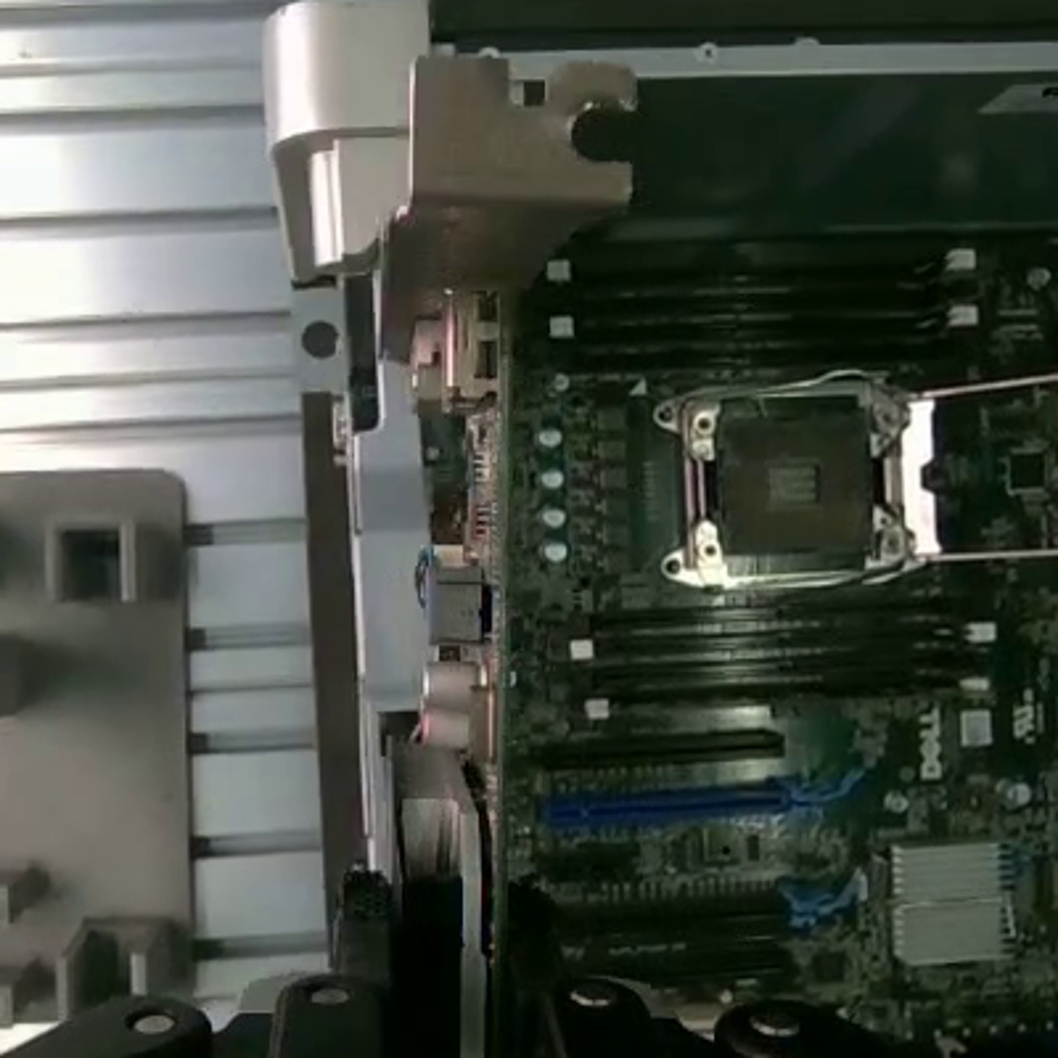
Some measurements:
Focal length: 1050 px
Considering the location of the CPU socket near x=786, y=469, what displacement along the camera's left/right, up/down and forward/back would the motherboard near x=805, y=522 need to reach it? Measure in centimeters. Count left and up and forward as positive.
0.7, 2.0, 0.0
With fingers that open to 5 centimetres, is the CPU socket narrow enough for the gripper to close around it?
Nope
